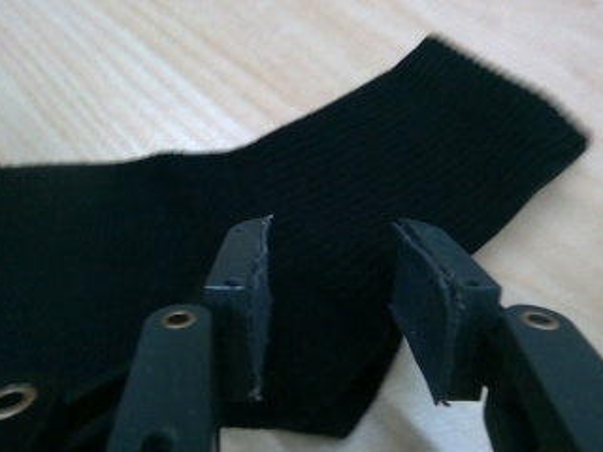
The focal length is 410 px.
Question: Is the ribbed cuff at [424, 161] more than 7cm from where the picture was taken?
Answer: Yes.

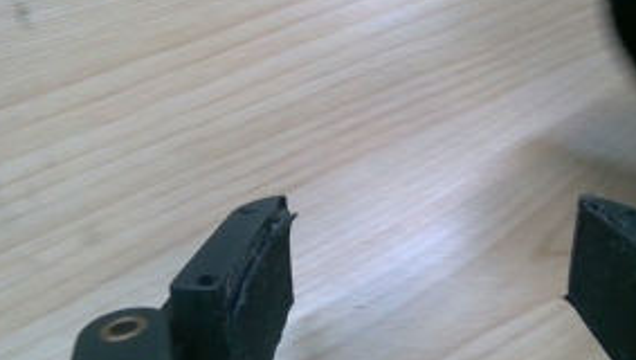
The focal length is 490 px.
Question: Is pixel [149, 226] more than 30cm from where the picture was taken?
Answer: No.

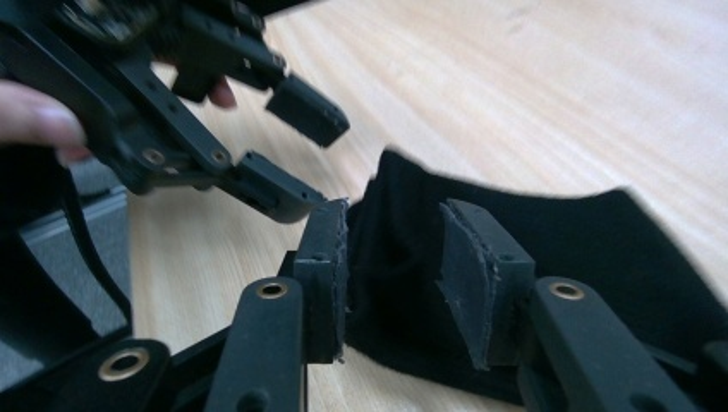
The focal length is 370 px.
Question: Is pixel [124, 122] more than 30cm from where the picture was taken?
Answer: No.

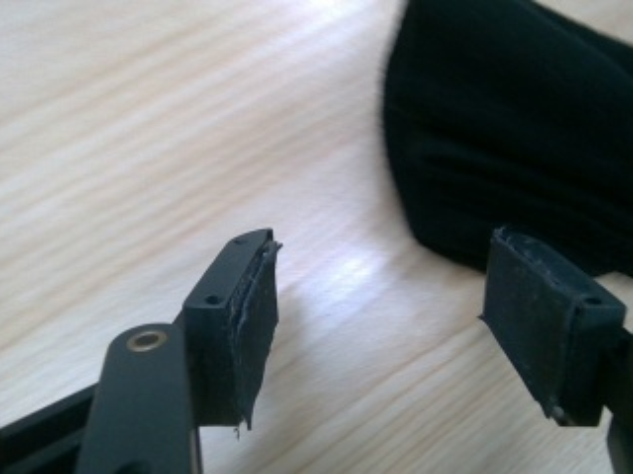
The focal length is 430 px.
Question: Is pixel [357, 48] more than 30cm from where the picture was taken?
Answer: No.

